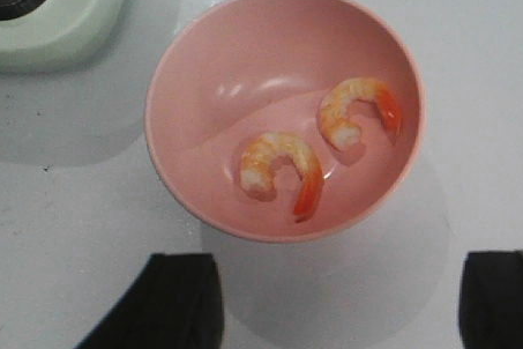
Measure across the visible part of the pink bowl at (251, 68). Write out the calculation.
Actual size ≈ 13.4 cm
Edges: (189, 210), (379, 19)
Size in pixels = √((379 - 189)² + (210 - 19)²) = 269 px
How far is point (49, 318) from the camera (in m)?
0.297
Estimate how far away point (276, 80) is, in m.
0.330
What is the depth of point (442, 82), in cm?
34.5
